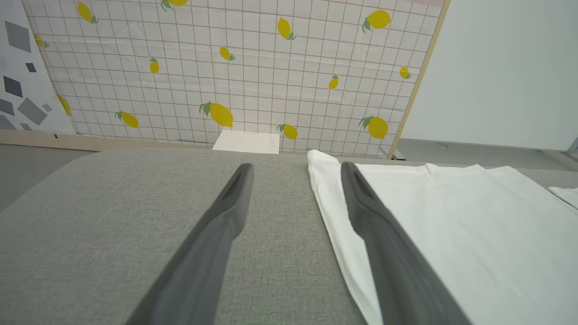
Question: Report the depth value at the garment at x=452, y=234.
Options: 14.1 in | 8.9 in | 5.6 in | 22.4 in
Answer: 8.9 in

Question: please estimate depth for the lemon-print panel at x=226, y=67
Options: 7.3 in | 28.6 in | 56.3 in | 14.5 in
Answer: 28.6 in

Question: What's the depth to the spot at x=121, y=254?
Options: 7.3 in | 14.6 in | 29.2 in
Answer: 7.3 in

